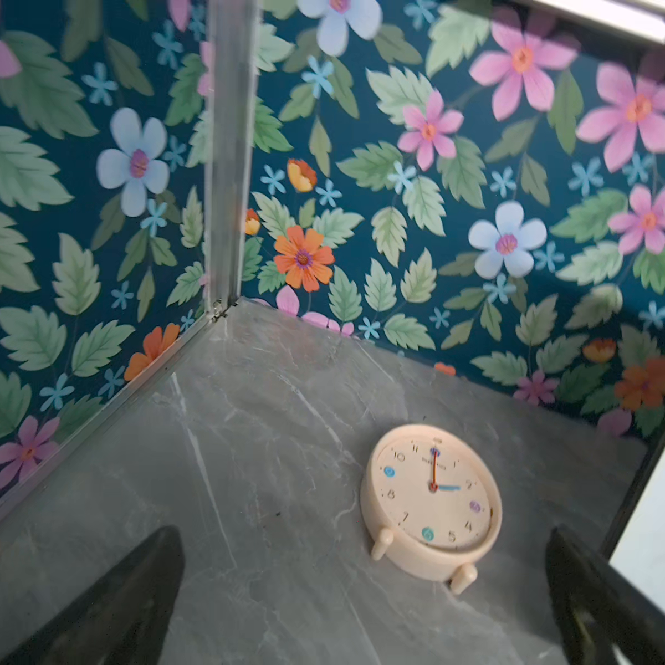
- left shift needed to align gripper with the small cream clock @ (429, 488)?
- No
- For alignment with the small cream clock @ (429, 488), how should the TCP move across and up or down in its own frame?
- Right by 2.1 inches, then down by 6.9 inches
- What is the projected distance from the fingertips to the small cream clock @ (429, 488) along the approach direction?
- 6.9 inches
